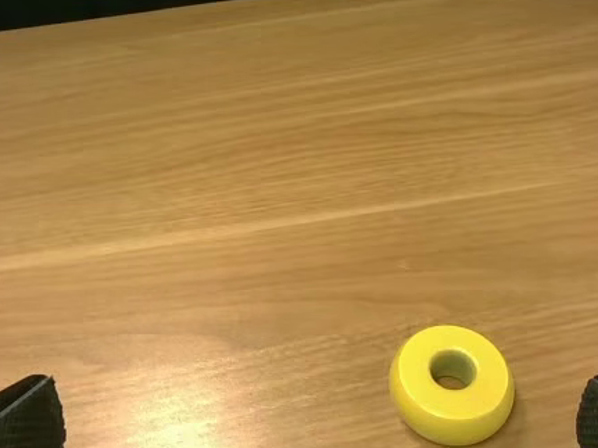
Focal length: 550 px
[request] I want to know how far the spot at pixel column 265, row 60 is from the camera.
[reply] 46.3 centimeters
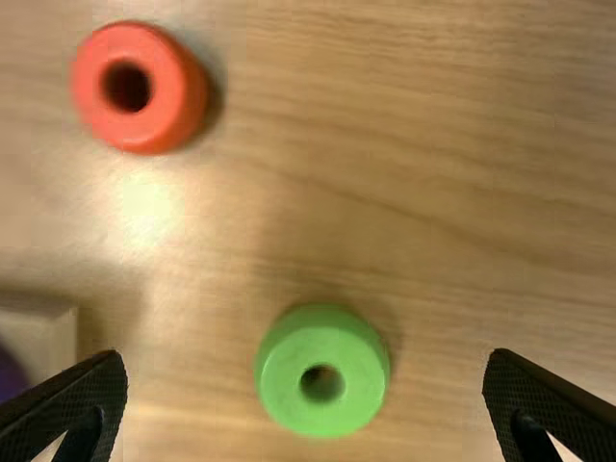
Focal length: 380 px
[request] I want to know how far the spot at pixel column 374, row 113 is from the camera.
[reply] 14.0 centimeters
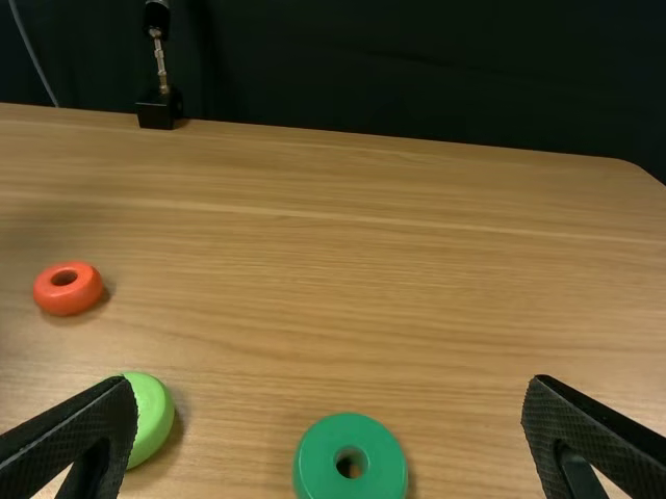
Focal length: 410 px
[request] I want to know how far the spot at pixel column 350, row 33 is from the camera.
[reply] 60.3 centimeters
